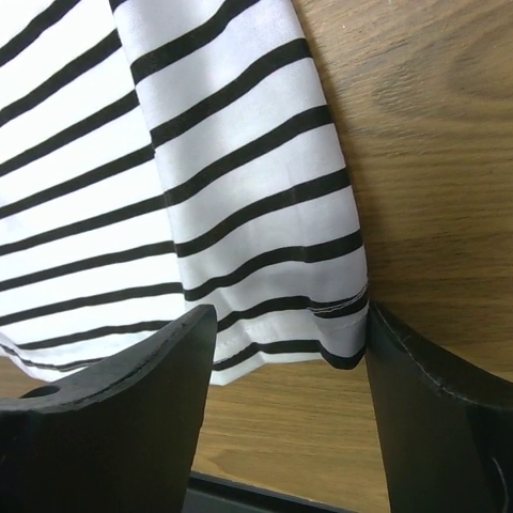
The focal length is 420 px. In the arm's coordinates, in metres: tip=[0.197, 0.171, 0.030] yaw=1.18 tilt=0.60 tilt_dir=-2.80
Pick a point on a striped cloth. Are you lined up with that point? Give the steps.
Striped cloth: at (181, 104)
Going straight down, the gripper lands at: (296, 305)
Error right in the picture ≈ -0.033 m
Error up in the picture ≈ 0.070 m
Picture right, in the arm's axes = (cos(yaw), sin(yaw)) = (cos(1.18), sin(1.18)) = (0.381, 0.925)
Picture up, in the arm's axes = (-sin(yaw), cos(yaw)) = (-0.925, 0.381)
Move = error right × picture right + error up × picture up = -0.033 × (0.381, 0.925) + 0.070 × (-0.925, 0.381) = (-0.077, -0.004) m
New position = tip + move = (0.197, 0.171) + (-0.077, -0.004) = (0.120, 0.167) m
Length of the move = √((-0.077)² + (-0.004)²) = 0.077 m
Lined up (within 0.02 m)? 0.077 ≥ 0.02, so no
